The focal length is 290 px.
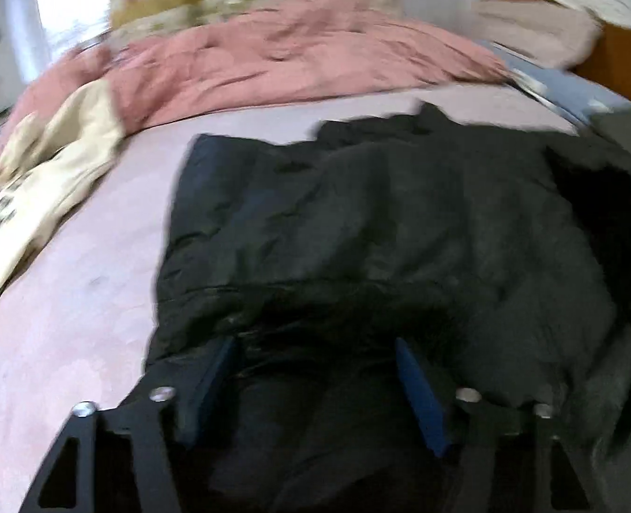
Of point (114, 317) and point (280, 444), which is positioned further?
point (114, 317)

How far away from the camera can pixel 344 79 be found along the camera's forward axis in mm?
431

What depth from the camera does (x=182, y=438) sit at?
5.5 centimetres

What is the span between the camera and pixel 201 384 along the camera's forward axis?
0.07 metres

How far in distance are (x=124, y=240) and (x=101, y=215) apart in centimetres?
9.6

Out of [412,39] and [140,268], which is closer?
[140,268]

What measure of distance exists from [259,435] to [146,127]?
2.177 feet

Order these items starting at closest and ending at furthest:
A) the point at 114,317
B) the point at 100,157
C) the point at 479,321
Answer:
1. the point at 479,321
2. the point at 114,317
3. the point at 100,157

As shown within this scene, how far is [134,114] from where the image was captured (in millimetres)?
471

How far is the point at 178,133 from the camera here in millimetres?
441

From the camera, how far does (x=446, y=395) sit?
0.231 feet

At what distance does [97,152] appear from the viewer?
1.235ft

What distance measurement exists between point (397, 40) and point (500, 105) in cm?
25.2

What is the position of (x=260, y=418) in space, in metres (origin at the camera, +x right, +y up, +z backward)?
(-0.019, -0.056, -0.087)

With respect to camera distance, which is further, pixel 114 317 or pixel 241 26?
pixel 241 26

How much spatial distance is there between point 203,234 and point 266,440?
12.0 cm

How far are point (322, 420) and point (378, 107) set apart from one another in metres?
0.45

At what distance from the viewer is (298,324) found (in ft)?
0.41

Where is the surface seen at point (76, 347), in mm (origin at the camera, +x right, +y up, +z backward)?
(-186, -70, -158)

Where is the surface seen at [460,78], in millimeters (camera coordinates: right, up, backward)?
(318, 393, -485)

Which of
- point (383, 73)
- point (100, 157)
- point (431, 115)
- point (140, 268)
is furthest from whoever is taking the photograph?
point (383, 73)

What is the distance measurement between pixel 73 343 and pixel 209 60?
58.4 cm

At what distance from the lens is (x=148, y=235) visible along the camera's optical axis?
0.24m
